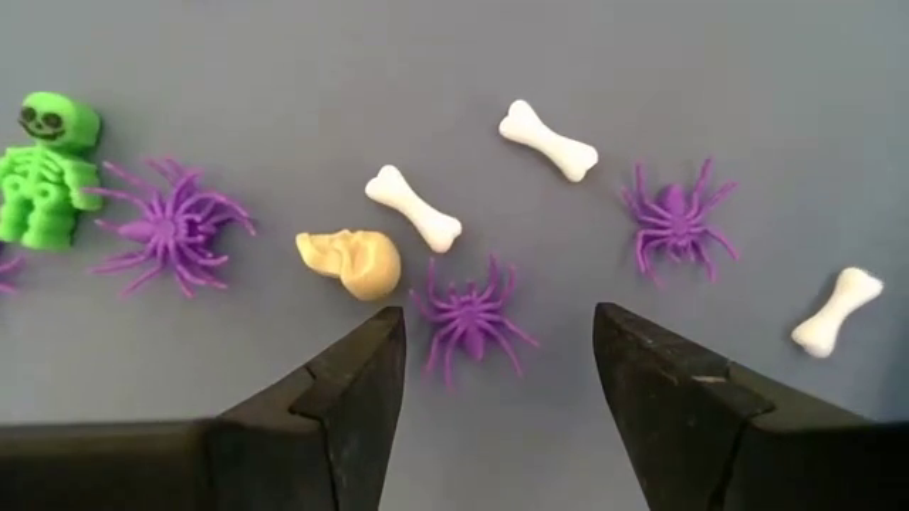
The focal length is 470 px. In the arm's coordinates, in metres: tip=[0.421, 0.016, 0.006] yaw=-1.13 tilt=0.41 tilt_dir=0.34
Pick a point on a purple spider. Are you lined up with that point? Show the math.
Purple spider: at (472, 318)
Where the gripper would land: (497, 329)
Error right in the image ≈ -0.006 m
Error up in the image ≈ 0.003 m
Image right, in the arm's axes = (cos(yaw), sin(yaw)) = (cos(-1.13), sin(-1.13)) = (0.427, -0.904)
Image up, in the arm's axes = (-sin(yaw), cos(yaw)) = (0.904, 0.427)
Move = error right × image right + error up × image up = -0.006 × (0.427, -0.904) + 0.003 × (0.904, 0.427) = (0.000, 0.007) m
New position = tip + move = (0.421, 0.016) + (0.000, 0.007) = (0.421, 0.023) m
Distance to move = √(0.000² + 0.007²) = 0.007 m
Lined up (within 0.02 m)? 0.007 < 0.02, so yes
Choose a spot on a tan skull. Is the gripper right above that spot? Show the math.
Tan skull: at (350, 266)
Where the gripper would land: (497, 329)
Error right in the image ≈ -0.035 m
Error up in the image ≈ 0.015 m
Image right, in the arm's axes = (cos(yaw), sin(yaw)) = (cos(-1.13), sin(-1.13)) = (0.427, -0.904)
Image up, in the arm's axes = (-sin(yaw), cos(yaw)) = (0.904, 0.427)
Move = error right × image right + error up × image up = -0.035 × (0.427, -0.904) + 0.015 × (0.904, 0.427) = (-0.001, 0.038) m
New position = tip + move = (0.421, 0.016) + (-0.001, 0.038) = (0.420, 0.054) m
Distance to move = √((-0.001)² + 0.038²) = 0.038 m
Lined up (within 0.02 m)? 0.038 ≥ 0.02, so no
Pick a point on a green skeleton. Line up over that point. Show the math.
Green skeleton: at (46, 168)
Where the gripper would land: (497, 329)
Error right in the image ≈ -0.100 m
Error up in the image ≈ 0.036 m
Image right, in the arm's axes = (cos(yaw), sin(yaw)) = (cos(-1.13), sin(-1.13)) = (0.427, -0.904)
Image up, in the arm's axes = (-sin(yaw), cos(yaw)) = (0.904, 0.427)
Move = error right × image right + error up × image up = -0.100 × (0.427, -0.904) + 0.036 × (0.904, 0.427) = (-0.010, 0.106) m
New position = tip + move = (0.421, 0.016) + (-0.010, 0.106) = (0.411, 0.122) m
Distance to move = √((-0.010)² + 0.106²) = 0.106 m
Already lined up (within 0.02 m)? 0.106 ≥ 0.02, so no
